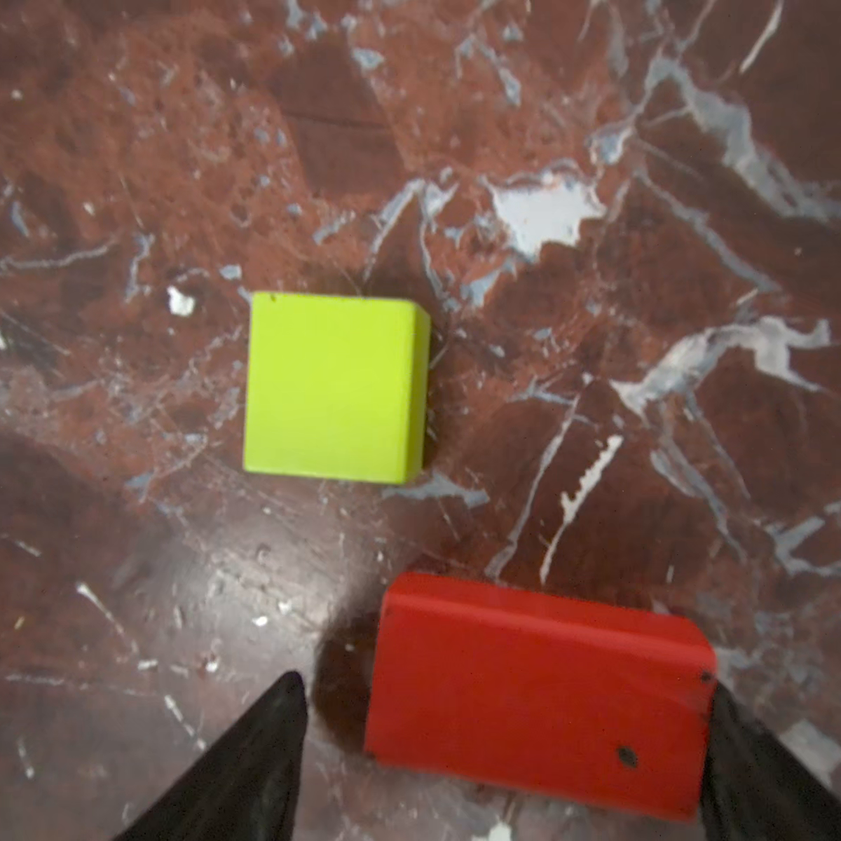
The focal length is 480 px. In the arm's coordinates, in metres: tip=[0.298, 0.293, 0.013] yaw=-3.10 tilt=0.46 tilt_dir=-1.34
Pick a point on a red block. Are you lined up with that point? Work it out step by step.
Red block: pixel (528, 690)
Where the gripper would land: (484, 695)
Offset right in the image ≈ 0.009 m
Offset up in the image ≈ 0.006 m
Image right, in the arm's axes = (cos(yaw), sin(yaw)) = (cos(-3.10), sin(-3.10)) = (-0.999, -0.042)
Image up, in the arm's axes = (-sin(yaw), cos(yaw)) = (0.042, -0.999)
Move = offset right × image right + offset up × image up = 0.009 × (-0.999, -0.042) + 0.006 × (0.042, -0.999) = (-0.009, -0.006) m
Target = tip + move = (0.298, 0.293) + (-0.009, -0.006) = (0.289, 0.287) m
Length of the move = √((-0.009)² + (-0.006)²) = 0.011 m
Lined up (within 0.02 m)? 0.011 < 0.02, so yes
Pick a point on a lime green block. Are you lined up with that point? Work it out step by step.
Lime green block: pixel (336, 387)
Where the gripper would land: (484, 695)
Offset right in the image ≈ -0.025 m
Offset up in the image ≈ 0.056 m
Image right, in the arm's axes = (cos(yaw), sin(yaw)) = (cos(-3.10), sin(-3.10)) = (-0.999, -0.042)
Image up, in the arm's axes = (-sin(yaw), cos(yaw)) = (0.042, -0.999)
Move = offset right × image right + offset up × image up = -0.025 × (-0.999, -0.042) + 0.056 × (0.042, -0.999) = (0.027, -0.055) m
Target = tip + move = (0.298, 0.293) + (0.027, -0.055) = (0.325, 0.238) m
Length of the move = √(0.027² + (-0.055)²) = 0.061 m
Lined up (within 0.02 m)? 0.061 ≥ 0.02, so no
